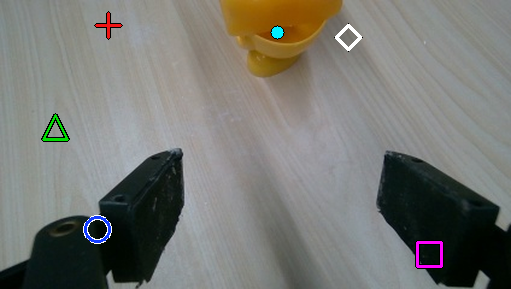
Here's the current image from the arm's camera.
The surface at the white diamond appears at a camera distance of 22 cm.
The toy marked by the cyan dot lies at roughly 16 cm from the camera.
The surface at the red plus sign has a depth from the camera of 24 cm.
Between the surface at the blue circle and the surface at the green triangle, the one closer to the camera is the surface at the blue circle.
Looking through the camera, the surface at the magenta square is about 7 cm away.
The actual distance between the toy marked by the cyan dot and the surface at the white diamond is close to 10 cm.
